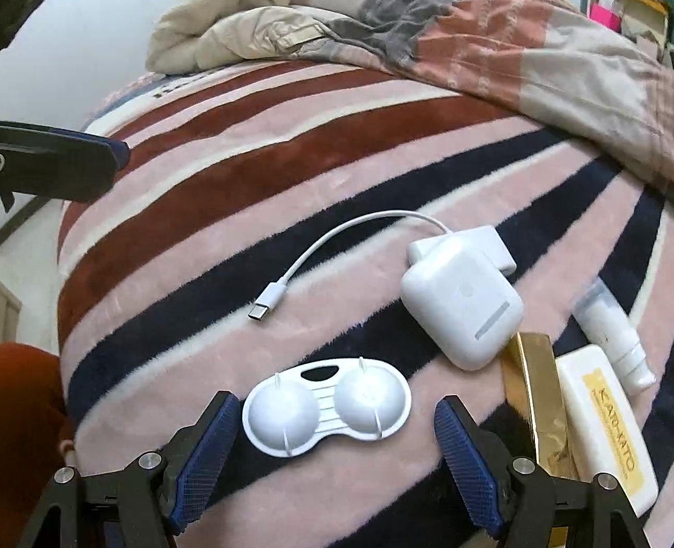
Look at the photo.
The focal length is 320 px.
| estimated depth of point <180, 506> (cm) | 5 |
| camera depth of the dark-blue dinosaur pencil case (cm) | no dark-blue dinosaur pencil case in this image |
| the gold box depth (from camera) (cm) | 10 |
